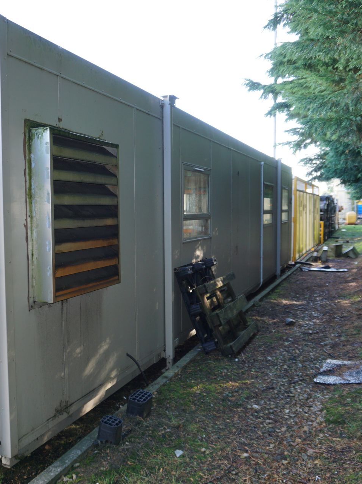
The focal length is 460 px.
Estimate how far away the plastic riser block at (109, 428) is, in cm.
331.6
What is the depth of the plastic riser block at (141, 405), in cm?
378.9
